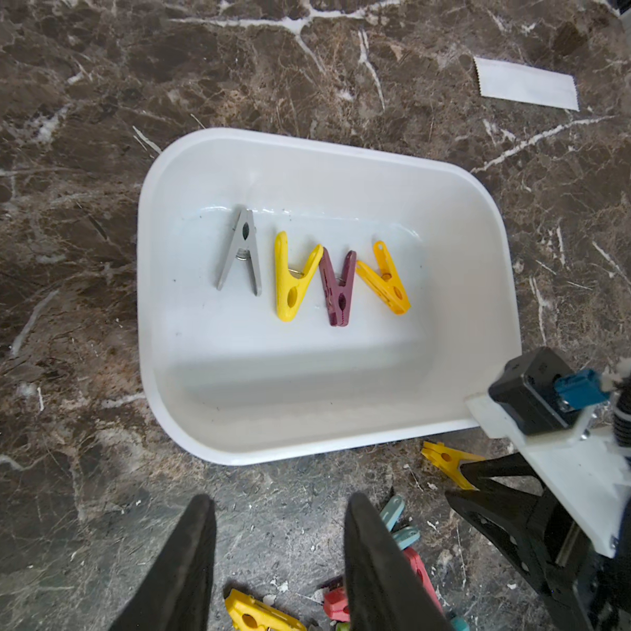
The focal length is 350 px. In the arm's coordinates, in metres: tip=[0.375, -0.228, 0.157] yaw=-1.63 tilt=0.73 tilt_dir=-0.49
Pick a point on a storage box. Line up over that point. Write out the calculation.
Storage box: at (149, 306)
Going straight down, the gripper lands at: (221, 460)
Gap right in the image ≈ -0.036 m
Gap up in the image ≈ 0.066 m
Image right, in the arm's axes = (cos(yaw), sin(yaw)) = (cos(-1.63), sin(-1.63)) = (-0.059, -0.998)
Image up, in the arm's axes = (-sin(yaw), cos(yaw)) = (0.998, -0.059)
Move = gap right × image right + gap up × image up = -0.036 × (-0.059, -0.998) + 0.066 × (0.998, -0.059) = (0.068, 0.032) m
Goal = tip + move = (0.375, -0.228) + (0.068, 0.032) = (0.443, -0.196) m
Length of the move = √(0.068² + 0.032²) = 0.075 m
Lined up already (within 0.02 m)? 0.075 ≥ 0.02, so no
